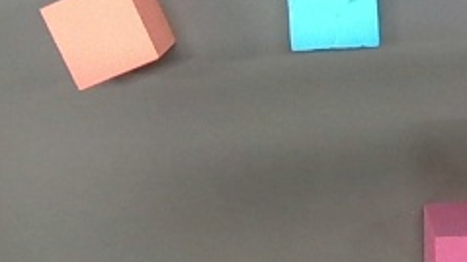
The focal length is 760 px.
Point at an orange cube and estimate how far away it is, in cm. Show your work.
Position in the image: (112, 28)
Edges: (59, 50), (158, 8)
Apparent size = sqrt((158 - 59)**2 + (50 - 8)**2) = 108 px
Physical size ~ 7.2 cm
Distance = focal length * physical size / apparent size = 760 * 7.2 / 108 = 50.7 cm
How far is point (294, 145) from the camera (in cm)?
57.8
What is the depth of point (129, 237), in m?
0.60
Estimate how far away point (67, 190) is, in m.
0.59
